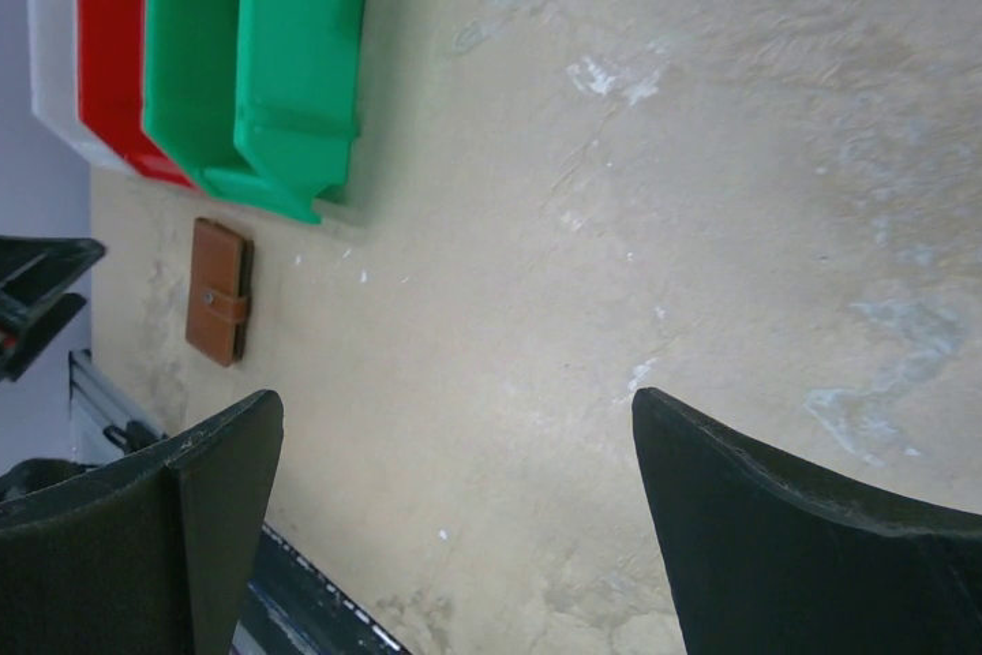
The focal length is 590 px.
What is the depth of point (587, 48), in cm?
26.0
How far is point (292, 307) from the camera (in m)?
0.428
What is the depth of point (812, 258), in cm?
21.3
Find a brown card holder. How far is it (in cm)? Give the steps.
Pixel: (216, 307)
Opposite edges: (214, 360), (224, 227)
Apparent span = √((224 − 214)² + (360 − 227)²) = 133 px
Real span ≈ 10.9 cm
Depth = focal length × real span / apparent span = 590 × 10.9 / 133 = 48.4 cm
